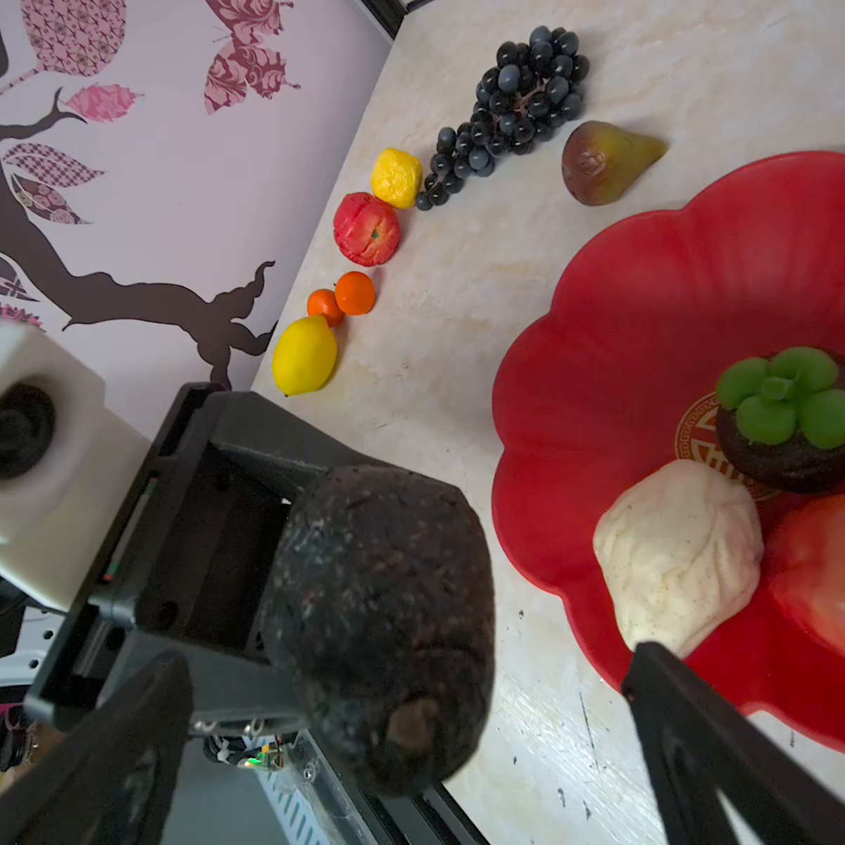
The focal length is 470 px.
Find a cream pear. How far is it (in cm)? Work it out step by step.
Location: (677, 557)
Opposite edges: (614, 610), (748, 493)
Apparent size = √((748 - 614)² + (610 - 493)²) = 178 px
Actual size ≈ 7.9 cm
Distance = focal length · actual size / apparent size = 470 · 7.9 / 178 = 20.9 cm
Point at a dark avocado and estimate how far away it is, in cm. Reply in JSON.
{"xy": [382, 586], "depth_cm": 9.0}
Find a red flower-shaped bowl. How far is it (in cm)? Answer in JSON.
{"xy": [666, 308], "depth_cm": 29.2}
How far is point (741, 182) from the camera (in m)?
0.25
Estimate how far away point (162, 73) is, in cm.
57.5
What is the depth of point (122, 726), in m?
0.08
